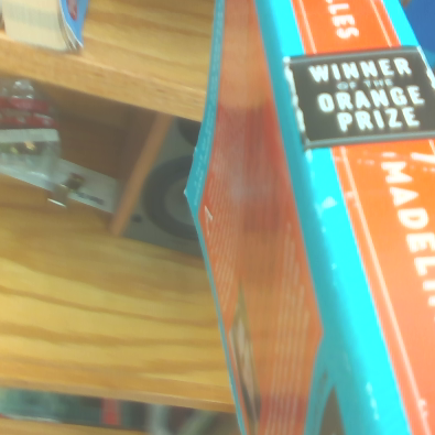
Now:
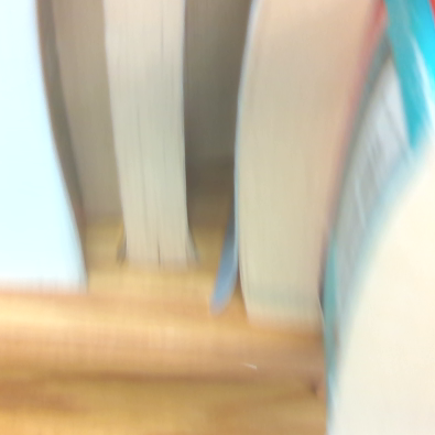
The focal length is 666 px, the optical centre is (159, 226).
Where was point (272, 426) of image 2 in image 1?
[64, 247]
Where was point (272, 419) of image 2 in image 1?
[65, 241]
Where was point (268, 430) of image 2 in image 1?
[59, 249]
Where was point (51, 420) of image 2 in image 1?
out of view
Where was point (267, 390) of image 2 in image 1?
[65, 220]
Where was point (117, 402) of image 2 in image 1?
out of view
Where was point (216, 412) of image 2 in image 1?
[18, 230]
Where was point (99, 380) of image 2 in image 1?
out of view
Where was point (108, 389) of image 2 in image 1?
out of view
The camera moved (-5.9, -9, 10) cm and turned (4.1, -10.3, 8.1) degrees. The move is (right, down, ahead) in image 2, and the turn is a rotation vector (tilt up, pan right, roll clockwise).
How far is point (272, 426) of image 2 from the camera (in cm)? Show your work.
Same point in image 1: (64, 247)
Lens distortion: small
Without the rotation = (64, 247) rotated by (-4.1, 10.3, -8.1) degrees = (191, 299)
Parallax in y = 299 − 426 = -127 px
Pixels from centre = 299 − 226 = 73 px
Depth = (focal length × move down − pixels from centre × move ahead) ÷ parallax = (666 × (-9) − 73 × 10) ÷ (-127) = (-5994 − 730) ÷ (-127) = -6724 ÷ (-127) = 52.9 cm
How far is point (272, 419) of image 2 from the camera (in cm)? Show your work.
Same point in image 1: (65, 241)
Lens distortion: small
Without the rotation = (65, 241) rotated by (-4.1, 10.3, -8.1) degrees = (191, 293)
Parallax in y = 293 − 419 = -126 px
Pixels from centre = 293 − 226 = 67 px
Depth = (focal length × move down − pixels from centre × move ahead) ÷ parallax = (666 × (-9) − 67 × 10) ÷ (-126) = (-5994 − 670) ÷ (-126) = -6664 ÷ (-126) = 52.9 cm
